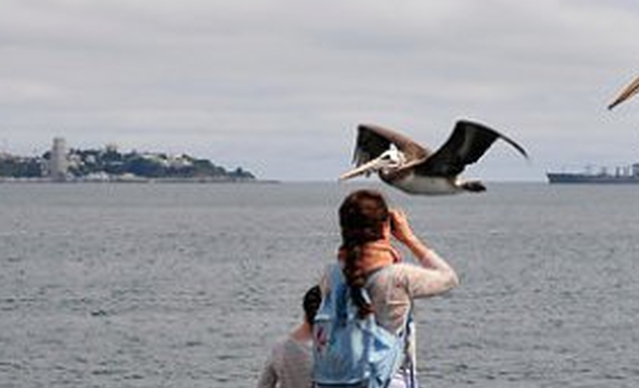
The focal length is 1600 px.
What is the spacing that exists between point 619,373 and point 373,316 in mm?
44599

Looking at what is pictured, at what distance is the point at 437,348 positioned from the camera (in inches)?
2305

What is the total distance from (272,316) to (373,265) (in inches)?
2486

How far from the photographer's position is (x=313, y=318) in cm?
918

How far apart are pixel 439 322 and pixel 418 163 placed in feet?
206

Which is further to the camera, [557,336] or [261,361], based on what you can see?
[557,336]

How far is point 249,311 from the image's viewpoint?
74132mm

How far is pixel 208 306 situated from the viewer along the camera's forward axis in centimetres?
7645

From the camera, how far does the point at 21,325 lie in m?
67.0

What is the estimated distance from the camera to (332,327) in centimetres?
864

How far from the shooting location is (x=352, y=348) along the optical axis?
28.0ft

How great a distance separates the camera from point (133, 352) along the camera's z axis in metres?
56.7

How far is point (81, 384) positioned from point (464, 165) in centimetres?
4237

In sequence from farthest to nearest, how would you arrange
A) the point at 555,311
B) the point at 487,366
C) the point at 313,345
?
the point at 555,311 → the point at 487,366 → the point at 313,345

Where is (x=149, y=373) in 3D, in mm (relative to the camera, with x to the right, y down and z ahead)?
(-5379, 5672, 50672)

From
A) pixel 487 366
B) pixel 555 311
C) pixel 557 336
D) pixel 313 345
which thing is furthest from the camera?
pixel 555 311

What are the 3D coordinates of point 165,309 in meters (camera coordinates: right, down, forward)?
(-7.26, 5.44, 75.46)

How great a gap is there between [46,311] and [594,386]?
108 ft

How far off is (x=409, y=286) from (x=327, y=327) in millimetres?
507

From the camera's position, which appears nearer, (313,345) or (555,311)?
(313,345)

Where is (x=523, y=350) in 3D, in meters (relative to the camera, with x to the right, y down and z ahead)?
(7.38, 5.65, 57.74)

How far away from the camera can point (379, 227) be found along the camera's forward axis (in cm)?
857
